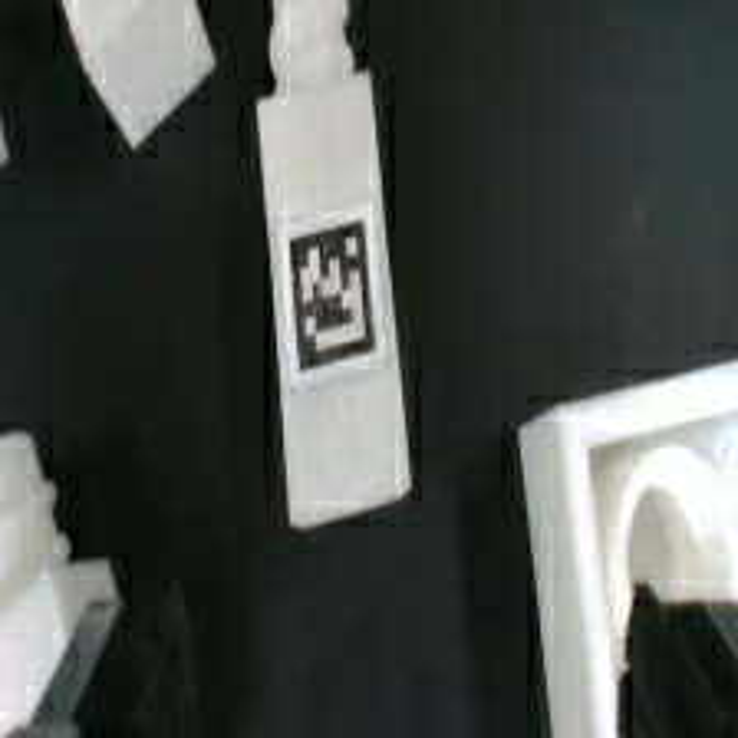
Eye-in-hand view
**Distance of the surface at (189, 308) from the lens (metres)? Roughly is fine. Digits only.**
0.16

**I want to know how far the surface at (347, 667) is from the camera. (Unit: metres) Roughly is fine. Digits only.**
0.15

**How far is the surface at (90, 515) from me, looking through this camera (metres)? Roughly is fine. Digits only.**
0.16

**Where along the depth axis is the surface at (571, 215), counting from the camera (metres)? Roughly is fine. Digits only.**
0.17

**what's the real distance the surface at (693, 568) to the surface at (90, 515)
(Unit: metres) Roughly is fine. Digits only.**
0.17

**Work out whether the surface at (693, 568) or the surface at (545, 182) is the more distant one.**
surface at (545, 182)

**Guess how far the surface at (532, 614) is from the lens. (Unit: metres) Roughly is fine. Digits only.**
0.15

